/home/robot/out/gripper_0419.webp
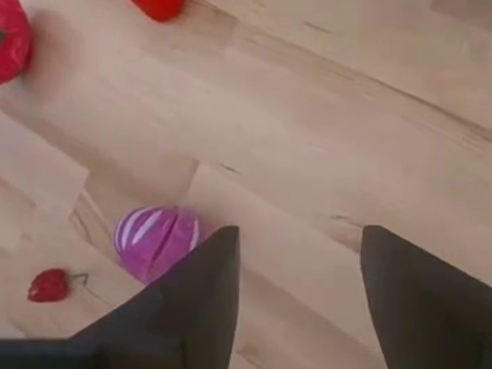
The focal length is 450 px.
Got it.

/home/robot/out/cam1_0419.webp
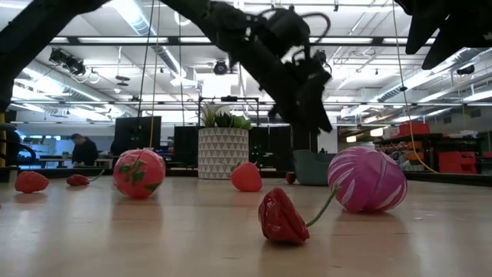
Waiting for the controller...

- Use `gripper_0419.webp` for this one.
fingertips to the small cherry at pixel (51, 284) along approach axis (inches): 6.6
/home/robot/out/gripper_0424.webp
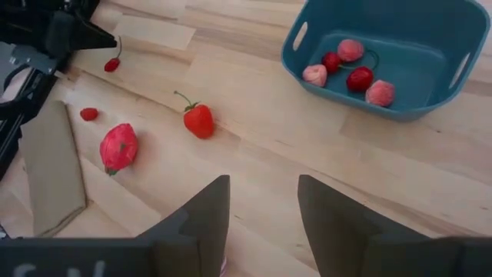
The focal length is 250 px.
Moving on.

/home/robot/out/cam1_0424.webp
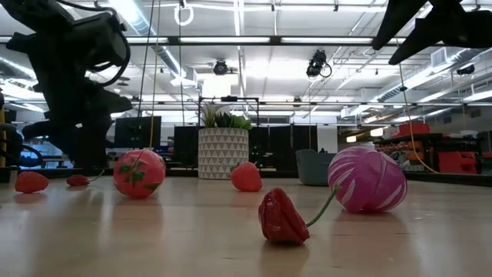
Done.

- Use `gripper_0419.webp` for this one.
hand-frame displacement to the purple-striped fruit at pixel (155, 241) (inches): 2.8 to the left, 2.9 down, 4.8 forward
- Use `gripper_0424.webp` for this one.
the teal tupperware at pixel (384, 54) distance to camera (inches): 10.7
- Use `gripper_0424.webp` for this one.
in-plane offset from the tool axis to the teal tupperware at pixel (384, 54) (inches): 5.6 to the right, 1.9 up
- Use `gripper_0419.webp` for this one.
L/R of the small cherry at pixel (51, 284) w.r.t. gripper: left
